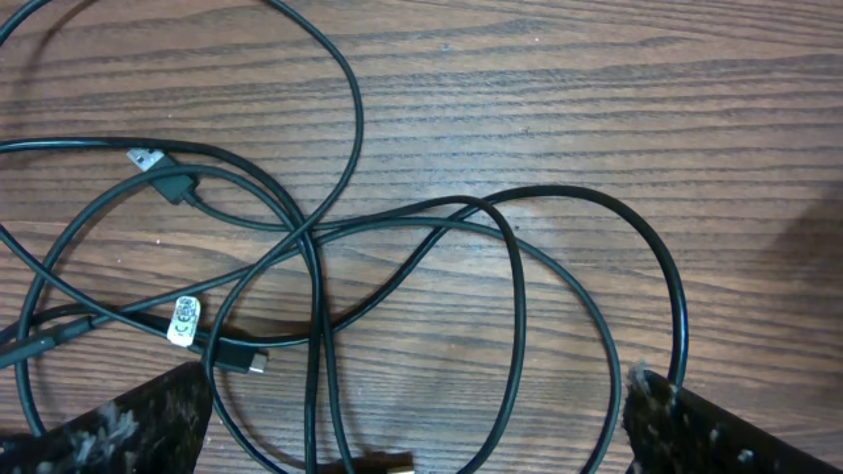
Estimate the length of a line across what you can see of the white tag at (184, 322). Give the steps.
True span ≈ 2.2 cm
Endpoints: (178, 346), (191, 296)
Span in the image = √((191 − 178)² + (346 − 296)²) = 52 px
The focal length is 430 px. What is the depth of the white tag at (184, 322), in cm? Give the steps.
Depth = focal length × true span ÷ span in the image = 430 × 2.2 ÷ 52 = 18.2 cm
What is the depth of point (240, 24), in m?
0.201
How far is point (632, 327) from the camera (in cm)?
21.1
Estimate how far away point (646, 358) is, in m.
0.212
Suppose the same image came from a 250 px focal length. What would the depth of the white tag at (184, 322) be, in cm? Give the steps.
Depth = focal length × true span ÷ span in the image = 250 × 2.2 ÷ 52 = 10.6 cm
